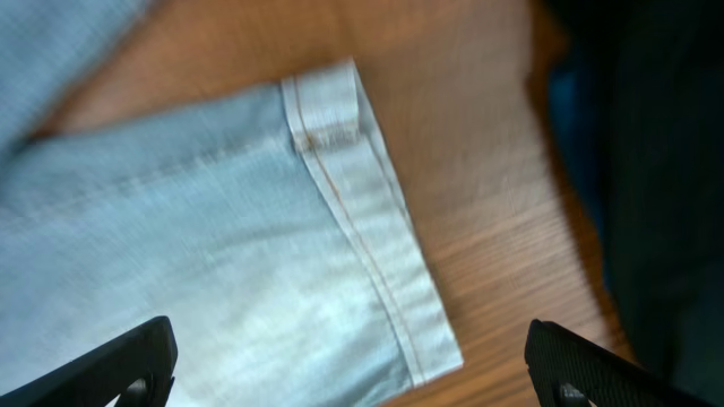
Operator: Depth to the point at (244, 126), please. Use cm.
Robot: Approx. 17.9 cm.
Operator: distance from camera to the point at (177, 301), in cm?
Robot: Approx. 20.1 cm.
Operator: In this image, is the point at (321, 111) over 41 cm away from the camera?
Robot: No.
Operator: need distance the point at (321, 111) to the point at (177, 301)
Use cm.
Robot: Approx. 13.1 cm.
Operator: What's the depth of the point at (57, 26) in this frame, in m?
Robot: Approx. 0.154 m.
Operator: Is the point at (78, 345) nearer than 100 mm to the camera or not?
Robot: No.
